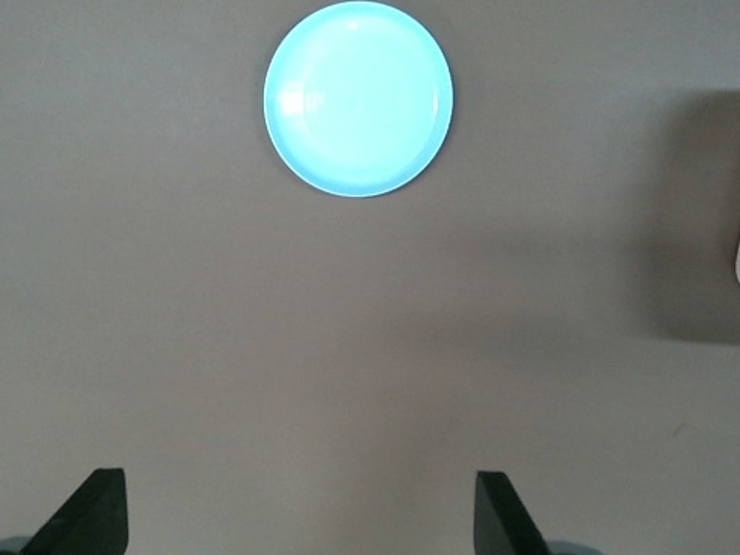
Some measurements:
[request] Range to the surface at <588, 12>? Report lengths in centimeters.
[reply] ~58.3 centimeters
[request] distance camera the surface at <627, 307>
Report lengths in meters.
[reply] ~0.644 meters
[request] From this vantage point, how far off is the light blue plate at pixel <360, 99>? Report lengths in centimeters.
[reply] ~59.0 centimeters
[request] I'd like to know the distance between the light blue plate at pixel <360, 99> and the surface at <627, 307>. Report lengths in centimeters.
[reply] ~35.6 centimeters
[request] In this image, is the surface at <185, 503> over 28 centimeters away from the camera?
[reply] yep
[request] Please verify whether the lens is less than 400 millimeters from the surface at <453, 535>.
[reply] nope
